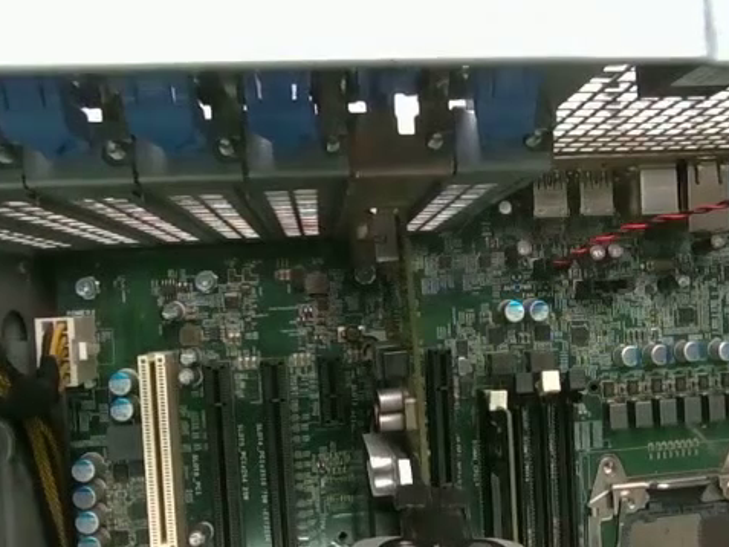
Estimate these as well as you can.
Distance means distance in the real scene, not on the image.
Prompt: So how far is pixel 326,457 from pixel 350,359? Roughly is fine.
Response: about 4 cm

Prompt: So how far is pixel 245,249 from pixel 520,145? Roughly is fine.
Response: about 13 cm

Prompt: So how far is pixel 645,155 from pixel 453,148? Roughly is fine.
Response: about 11 cm

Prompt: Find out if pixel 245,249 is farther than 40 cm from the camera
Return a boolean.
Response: false

